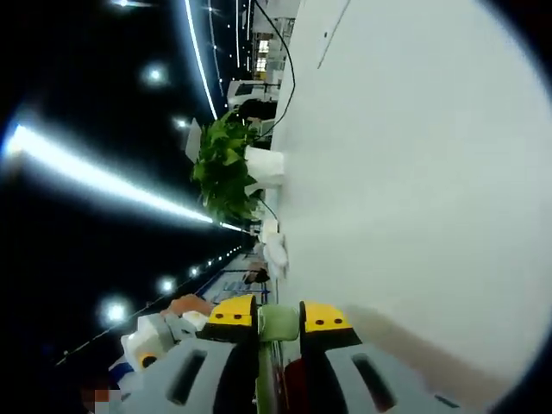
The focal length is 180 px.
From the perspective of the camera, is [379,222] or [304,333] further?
[379,222]

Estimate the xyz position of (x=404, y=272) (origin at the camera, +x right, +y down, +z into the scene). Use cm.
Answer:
(6.0, 3.0, 7.6)

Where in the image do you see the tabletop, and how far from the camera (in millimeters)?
[414,172], 72 millimeters

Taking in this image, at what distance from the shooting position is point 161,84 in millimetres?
2061

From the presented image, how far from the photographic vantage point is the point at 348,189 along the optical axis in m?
0.148

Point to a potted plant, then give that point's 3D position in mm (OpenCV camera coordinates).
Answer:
[226,168], at (-175, -129, 495)

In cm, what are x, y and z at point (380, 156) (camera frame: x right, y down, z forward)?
(5.9, -3.6, 10.0)

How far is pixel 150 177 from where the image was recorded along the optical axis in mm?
2438

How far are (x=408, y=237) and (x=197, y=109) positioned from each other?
4815 mm

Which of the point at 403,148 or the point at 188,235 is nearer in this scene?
the point at 403,148

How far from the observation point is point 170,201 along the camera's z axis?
307.6cm

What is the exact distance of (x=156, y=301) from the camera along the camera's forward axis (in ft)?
7.596

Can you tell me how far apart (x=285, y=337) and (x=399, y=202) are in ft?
0.320

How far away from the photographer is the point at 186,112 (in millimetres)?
3137

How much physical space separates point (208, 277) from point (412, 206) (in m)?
5.378

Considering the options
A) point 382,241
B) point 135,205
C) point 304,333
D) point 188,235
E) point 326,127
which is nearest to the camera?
point 304,333

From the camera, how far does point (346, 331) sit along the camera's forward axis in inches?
2.65

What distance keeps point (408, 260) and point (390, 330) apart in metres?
0.044

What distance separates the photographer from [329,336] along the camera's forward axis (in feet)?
0.212
